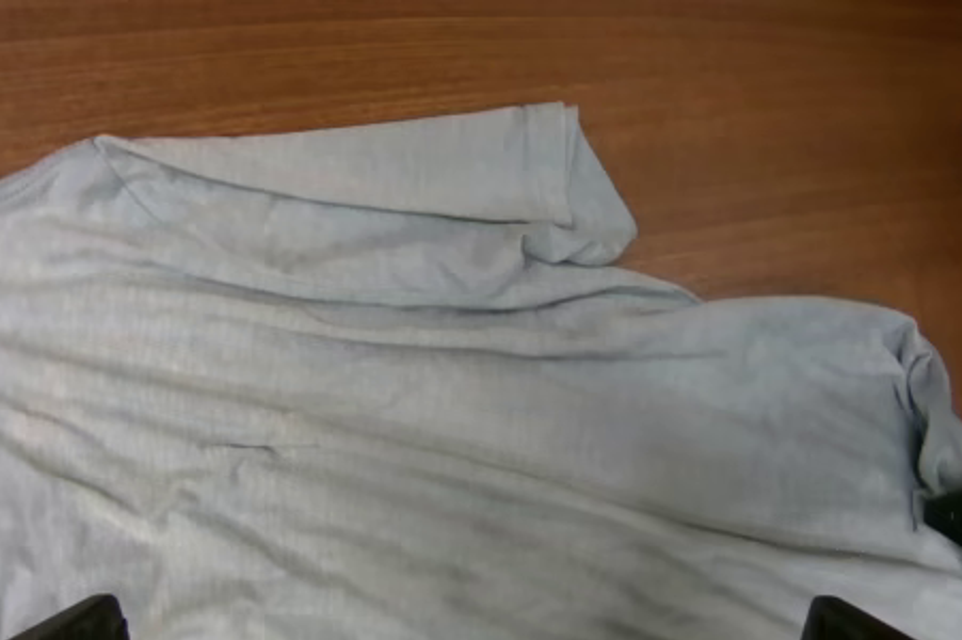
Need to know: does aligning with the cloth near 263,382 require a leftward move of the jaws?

yes

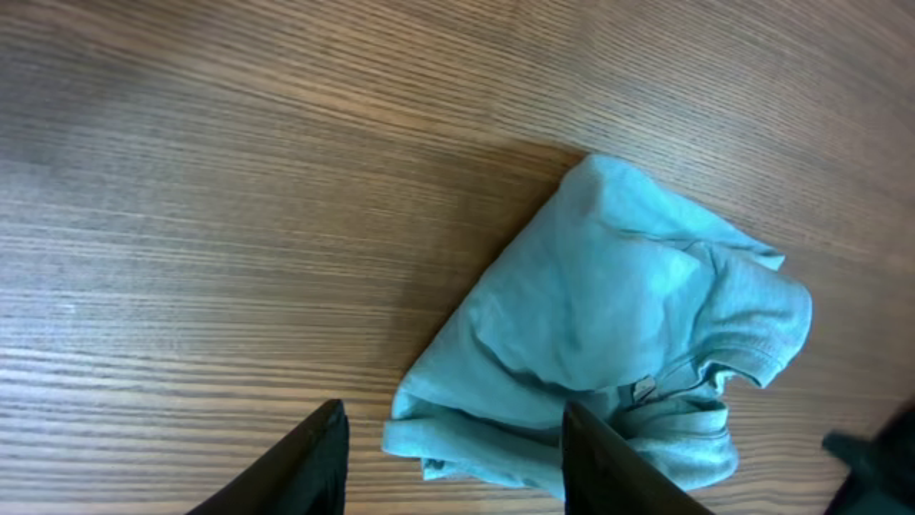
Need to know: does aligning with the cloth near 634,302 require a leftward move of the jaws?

no

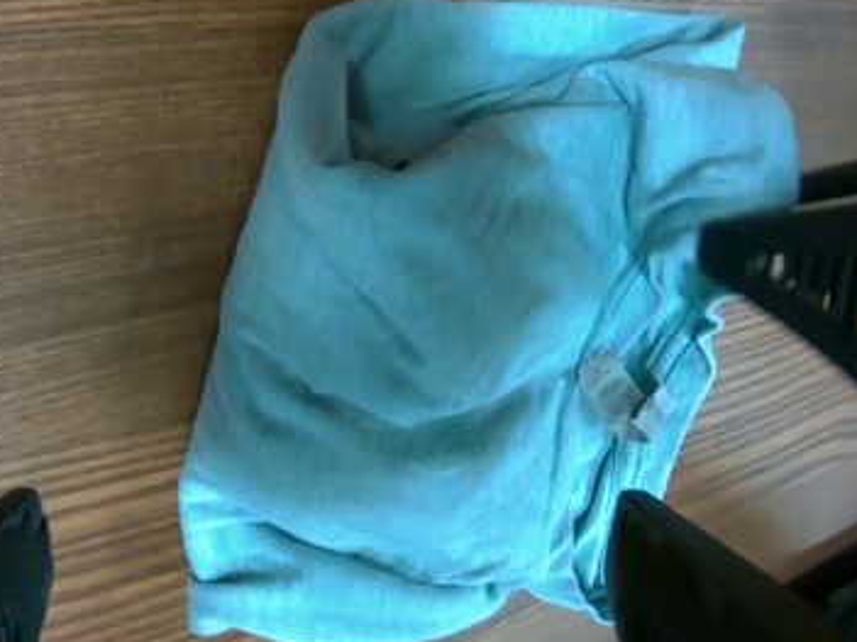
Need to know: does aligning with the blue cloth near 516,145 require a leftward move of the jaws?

no

